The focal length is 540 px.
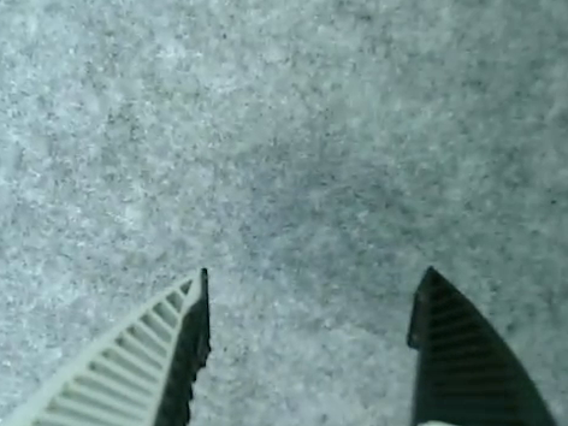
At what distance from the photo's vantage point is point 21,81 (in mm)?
139

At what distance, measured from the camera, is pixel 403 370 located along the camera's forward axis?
5.94 inches

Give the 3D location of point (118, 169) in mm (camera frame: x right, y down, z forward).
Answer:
(-44, -12, 142)

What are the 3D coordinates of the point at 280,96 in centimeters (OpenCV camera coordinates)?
(-0.1, -2.9, 13.6)

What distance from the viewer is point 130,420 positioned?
8.2 cm

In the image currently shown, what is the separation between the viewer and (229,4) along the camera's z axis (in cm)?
13.3

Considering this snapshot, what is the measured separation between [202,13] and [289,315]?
82 mm

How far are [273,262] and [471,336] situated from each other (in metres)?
0.059

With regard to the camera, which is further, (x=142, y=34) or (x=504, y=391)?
(x=142, y=34)

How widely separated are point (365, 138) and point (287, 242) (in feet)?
0.111

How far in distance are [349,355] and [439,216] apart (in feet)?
0.150

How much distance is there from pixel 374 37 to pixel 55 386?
10.4 centimetres

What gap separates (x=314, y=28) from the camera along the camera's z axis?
0.439 ft

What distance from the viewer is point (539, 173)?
13.8 centimetres

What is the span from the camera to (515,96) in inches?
5.35

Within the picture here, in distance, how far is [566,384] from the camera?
0.492ft

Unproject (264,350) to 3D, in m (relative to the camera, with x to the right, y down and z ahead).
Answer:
(-0.006, 0.039, 0.153)

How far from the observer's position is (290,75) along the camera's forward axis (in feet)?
0.444

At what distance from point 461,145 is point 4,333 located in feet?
0.444
